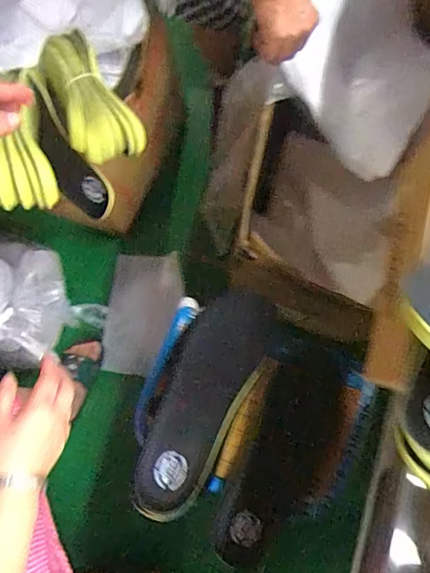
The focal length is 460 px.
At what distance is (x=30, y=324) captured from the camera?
97.1 centimetres

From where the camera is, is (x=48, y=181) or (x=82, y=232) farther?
(x=82, y=232)

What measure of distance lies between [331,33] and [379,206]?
1.074 feet

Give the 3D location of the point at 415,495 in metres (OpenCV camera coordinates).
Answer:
(0.203, 0.211, 0.461)

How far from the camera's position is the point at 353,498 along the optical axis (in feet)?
2.02

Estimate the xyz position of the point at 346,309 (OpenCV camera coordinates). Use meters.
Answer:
(0.200, 0.035, 0.696)

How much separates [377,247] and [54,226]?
807 millimetres

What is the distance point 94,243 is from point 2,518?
91.9 cm

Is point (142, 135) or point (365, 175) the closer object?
point (142, 135)

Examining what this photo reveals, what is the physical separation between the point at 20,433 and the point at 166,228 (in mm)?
852

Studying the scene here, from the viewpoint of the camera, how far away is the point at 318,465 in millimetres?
647

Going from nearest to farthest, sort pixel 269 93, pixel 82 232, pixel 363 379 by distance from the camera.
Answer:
pixel 363 379
pixel 269 93
pixel 82 232

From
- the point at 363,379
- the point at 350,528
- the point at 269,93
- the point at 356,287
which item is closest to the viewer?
the point at 350,528

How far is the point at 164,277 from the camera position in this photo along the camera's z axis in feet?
4.00

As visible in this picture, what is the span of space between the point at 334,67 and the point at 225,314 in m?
0.51

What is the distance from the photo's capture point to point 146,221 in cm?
120.9

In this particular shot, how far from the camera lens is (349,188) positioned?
83.9cm

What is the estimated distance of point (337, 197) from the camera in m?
0.86

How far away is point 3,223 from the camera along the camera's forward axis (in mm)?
1165

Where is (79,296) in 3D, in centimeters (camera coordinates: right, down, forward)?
(-35.5, 2.6, 119.7)

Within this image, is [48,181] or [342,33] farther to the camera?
[342,33]

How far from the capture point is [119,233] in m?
1.21

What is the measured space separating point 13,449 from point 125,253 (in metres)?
0.87
